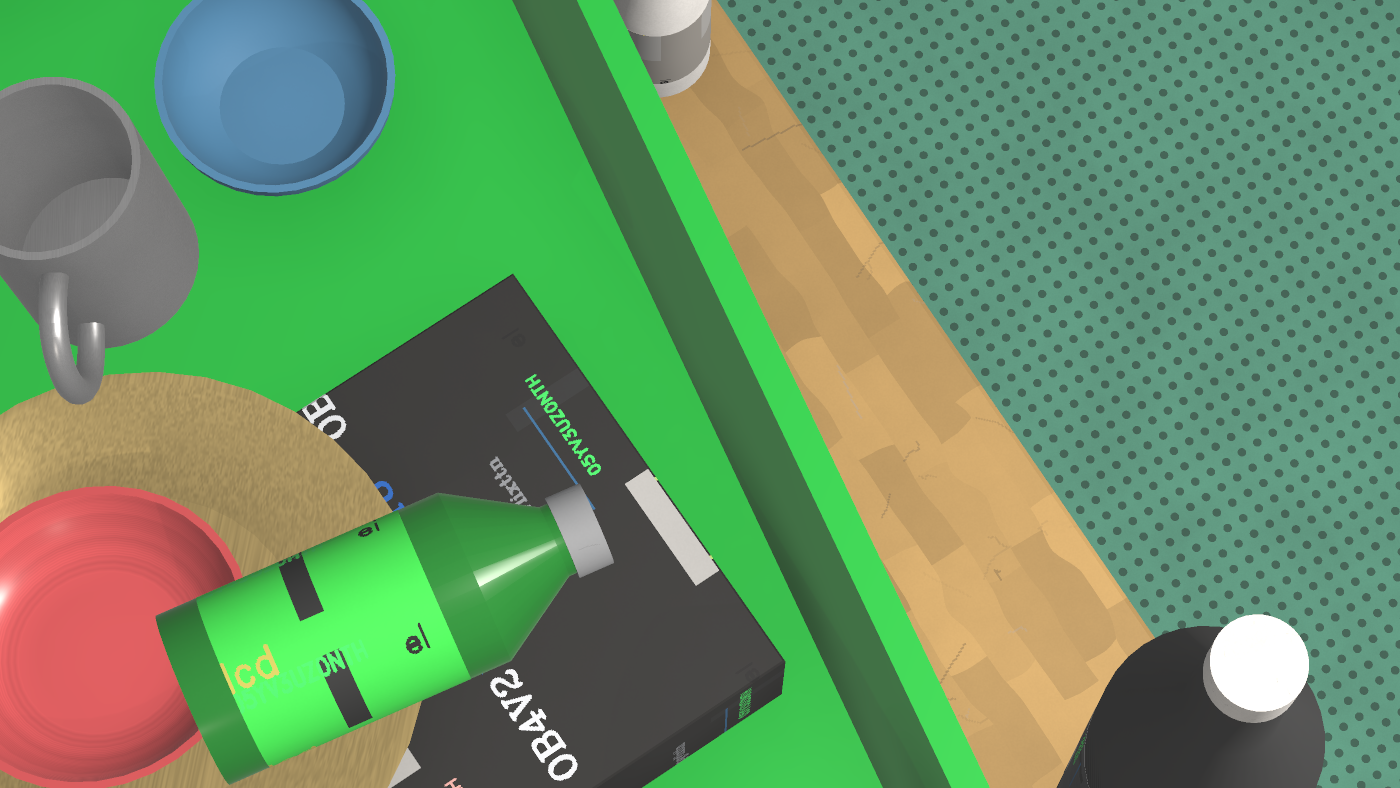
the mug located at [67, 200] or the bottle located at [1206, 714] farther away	The mug.
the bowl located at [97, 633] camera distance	1.40 m.
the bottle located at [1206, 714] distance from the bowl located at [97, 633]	0.42 m.
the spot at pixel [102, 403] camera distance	1.42 m.
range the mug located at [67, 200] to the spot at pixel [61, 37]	0.13 m.
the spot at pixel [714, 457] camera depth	1.51 m.
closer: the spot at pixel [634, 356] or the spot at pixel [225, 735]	The spot at pixel [225, 735].
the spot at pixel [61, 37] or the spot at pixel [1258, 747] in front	The spot at pixel [1258, 747].
